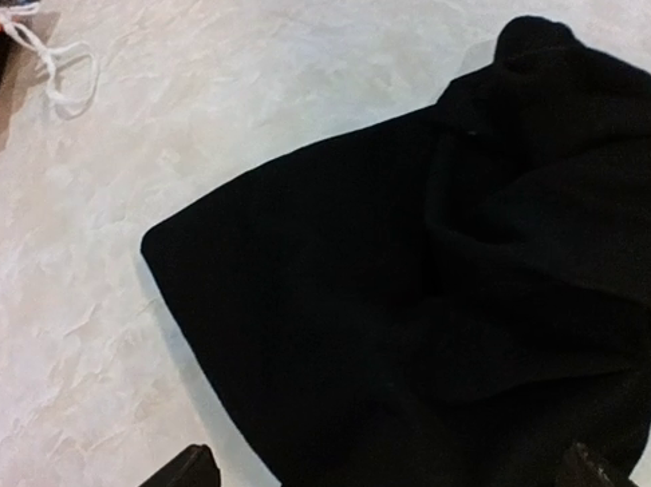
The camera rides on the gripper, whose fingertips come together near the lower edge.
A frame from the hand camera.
> pointing line of jaws within 14 mm of the black garment near x=445, y=295
No.
> How far must the end effector travel sideways and vertically to aim directly at the white drawstring near x=19, y=31?
Left by 267 mm, then up by 128 mm.
> If the hand keeps moving straight where it points, how far until the fingertips are level with the black garment near x=445, y=295?
110 mm.
